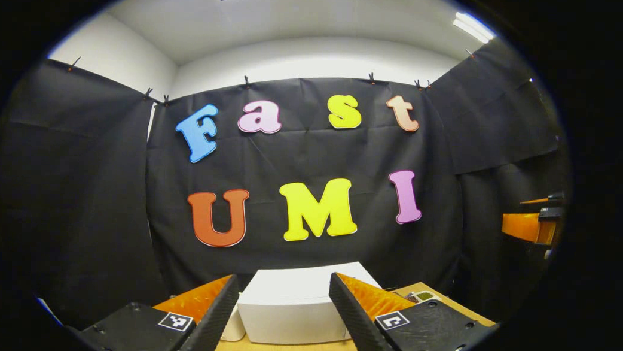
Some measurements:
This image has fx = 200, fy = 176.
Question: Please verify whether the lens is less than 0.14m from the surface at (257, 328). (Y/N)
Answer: N

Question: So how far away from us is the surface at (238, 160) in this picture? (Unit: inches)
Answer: 33.2

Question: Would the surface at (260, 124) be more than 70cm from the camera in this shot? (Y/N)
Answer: Y

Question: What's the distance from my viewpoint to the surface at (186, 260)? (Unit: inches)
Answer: 26.5

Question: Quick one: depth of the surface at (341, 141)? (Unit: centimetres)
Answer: 92.0

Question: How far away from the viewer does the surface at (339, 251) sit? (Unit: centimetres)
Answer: 80.5

